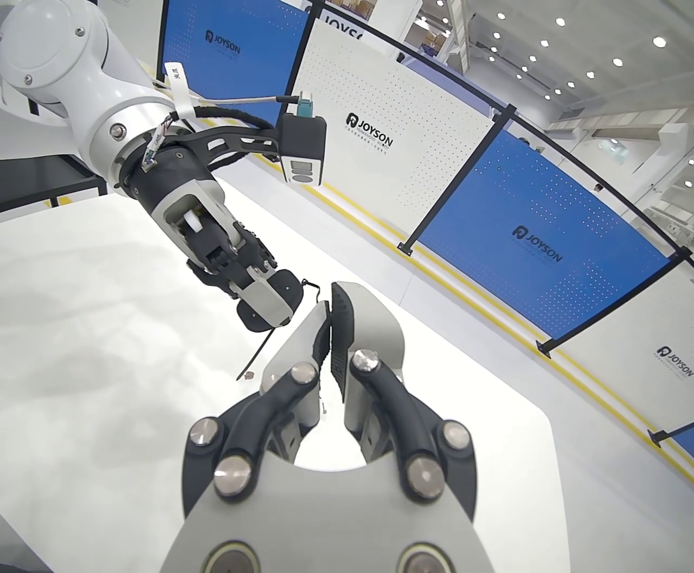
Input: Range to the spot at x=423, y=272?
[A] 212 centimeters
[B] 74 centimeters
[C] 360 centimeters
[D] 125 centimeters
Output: A
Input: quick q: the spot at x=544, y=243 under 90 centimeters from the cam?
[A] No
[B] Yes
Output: A
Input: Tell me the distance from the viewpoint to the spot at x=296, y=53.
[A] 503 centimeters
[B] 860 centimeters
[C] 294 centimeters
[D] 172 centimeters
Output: D
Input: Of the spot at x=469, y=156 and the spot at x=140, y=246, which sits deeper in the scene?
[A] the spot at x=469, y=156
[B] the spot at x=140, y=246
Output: A
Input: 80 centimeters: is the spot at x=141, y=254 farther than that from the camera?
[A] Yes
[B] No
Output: B
